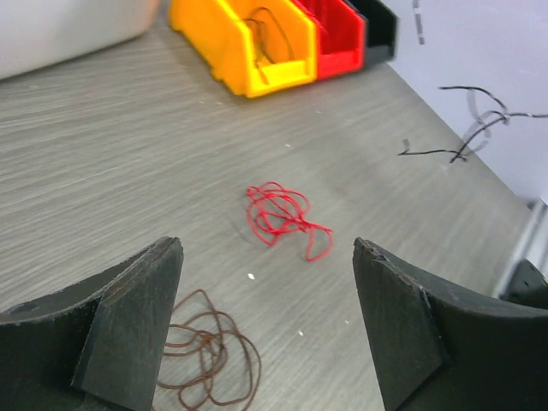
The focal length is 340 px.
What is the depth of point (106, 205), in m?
0.261
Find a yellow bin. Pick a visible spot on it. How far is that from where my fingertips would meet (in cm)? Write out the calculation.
Where the fingertips would meet: pixel (267, 248), depth ~ 14.9 cm
Yellow bin: pixel (238, 53), depth ~ 35.2 cm
Forward = object depth - fingertip depth = 35.2 - 14.9 = 20.3 cm
Right of the fingertips ~ -3.5 cm
Down from the fingertips ~ -18.0 cm
Straight-line distance = sqrt(forward**2 + right**2 + down**2) = sqrt(20.3**2 + (-3.5)**2 + (-18.0)**2) = 27.4 cm
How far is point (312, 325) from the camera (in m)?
0.281
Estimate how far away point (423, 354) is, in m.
0.082
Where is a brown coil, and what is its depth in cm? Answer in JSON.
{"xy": [210, 348], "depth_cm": 23.8}
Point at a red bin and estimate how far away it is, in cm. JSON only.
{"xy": [339, 26], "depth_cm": 49.8}
